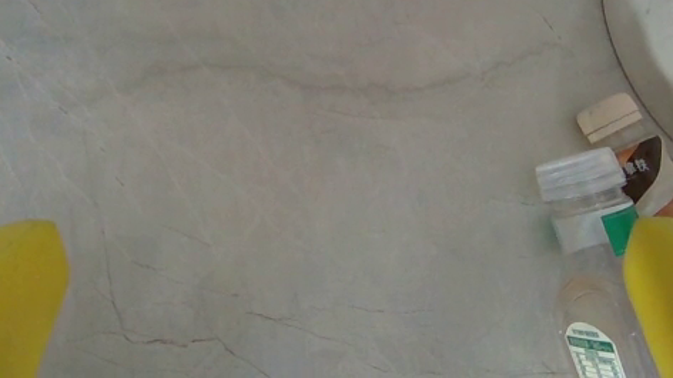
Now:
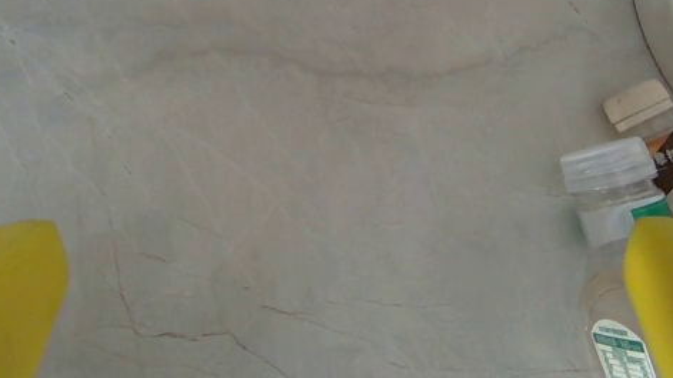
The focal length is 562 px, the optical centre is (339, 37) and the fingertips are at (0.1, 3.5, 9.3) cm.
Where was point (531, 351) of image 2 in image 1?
[509, 354]
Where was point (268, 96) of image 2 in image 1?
[255, 109]
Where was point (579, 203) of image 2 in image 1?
[553, 211]
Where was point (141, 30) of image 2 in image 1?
[133, 46]
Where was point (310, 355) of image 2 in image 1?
[295, 360]
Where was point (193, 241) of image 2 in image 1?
[182, 250]
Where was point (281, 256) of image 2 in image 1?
[268, 263]
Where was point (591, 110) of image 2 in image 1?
[564, 122]
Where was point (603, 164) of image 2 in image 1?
[576, 173]
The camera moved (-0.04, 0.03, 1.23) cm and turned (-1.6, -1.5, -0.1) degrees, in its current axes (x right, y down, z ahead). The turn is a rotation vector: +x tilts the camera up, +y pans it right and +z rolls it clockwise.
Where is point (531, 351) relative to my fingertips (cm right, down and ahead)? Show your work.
Match in image 1: (509, 354)
Lens distortion: small, but the shift is too small to rely on once the turn is undone
Depth by eye ≈ 25.7 cm
Right of the camera ≈ 8.9 cm
Down from the camera ≈ 14.5 cm
Offset = (right, down, depth) - fingertips = (8.9, 14.5, 25.7) - (0.1, 3.5, 9.3) = (8.8, 11.0, 16.4) cm
Between the fingers? no
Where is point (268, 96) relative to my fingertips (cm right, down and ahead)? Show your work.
Match in image 1: (255, 109)
Lens distortion: small
With the camera's turn undone = (255, 109) rotated by (1.6, 1.5, 0.1) degrees = (270, 93)
Parallax in y = 93 - 96 = -3 px, too small to triangulate
Depth by eye ≈ 25.7 cm
Right of the camera = (x - centre x) * depth / focal length = (268 - 339) * 25.7 / 562 = -3.2 cm
Down from the camera = (y - centre y) * depth / focal length = (96 - 37) * 25.7 / 562 = 2.7 cm
Offset = (right, down, depth) - fingertips = (-3.2, 2.7, 25.7) - (0.1, 3.5, 9.3) = (-3.3, -0.8, 16.4) cm
Between the fingers? no
